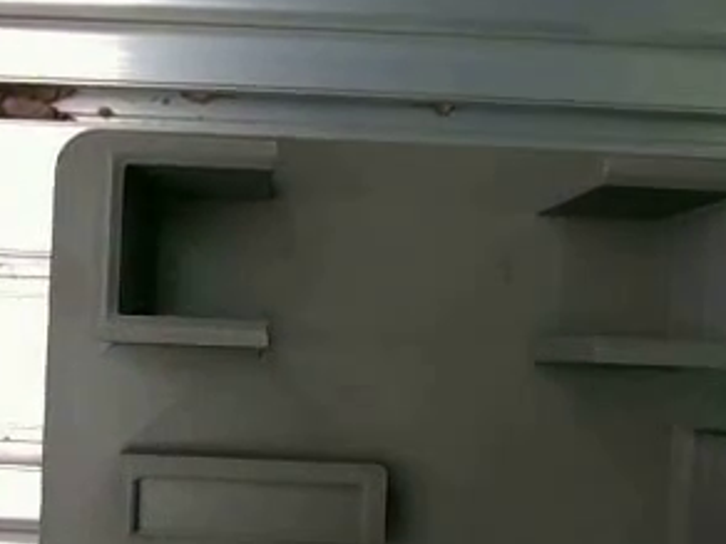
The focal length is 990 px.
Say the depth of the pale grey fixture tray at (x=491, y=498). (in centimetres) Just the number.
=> 22.4
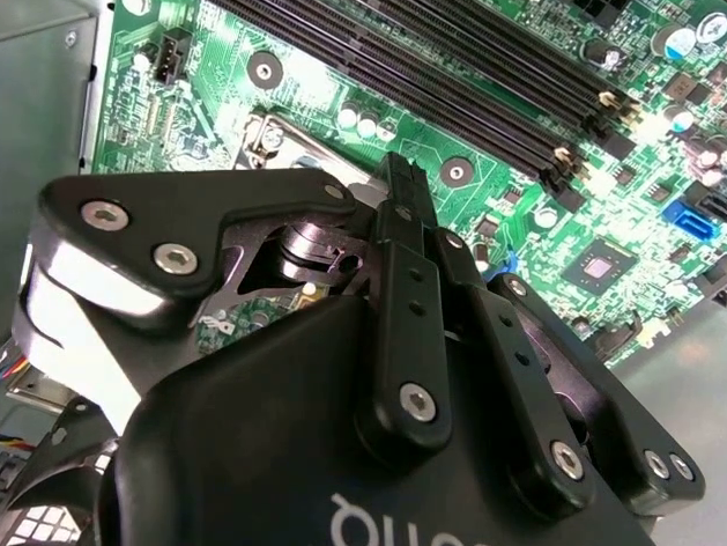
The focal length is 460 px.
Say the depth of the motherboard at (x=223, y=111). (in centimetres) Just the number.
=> 16.1
